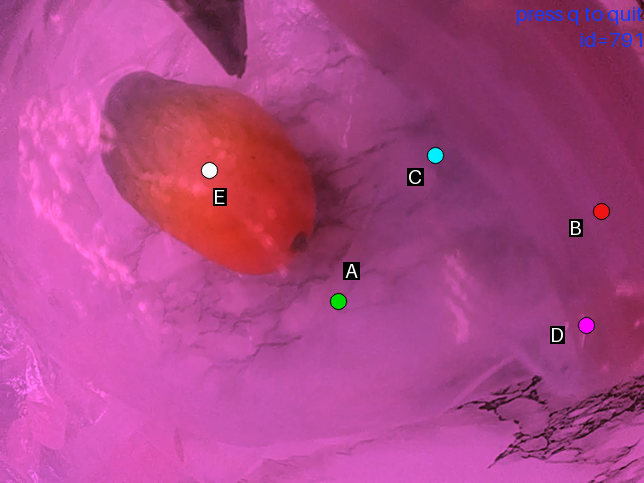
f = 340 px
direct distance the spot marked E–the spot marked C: 3.1 inches
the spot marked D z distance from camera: 3.8 inches
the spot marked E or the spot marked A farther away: the spot marked A
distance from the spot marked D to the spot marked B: 1.7 inches
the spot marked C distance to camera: 4.6 inches
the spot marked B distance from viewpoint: 3.7 inches
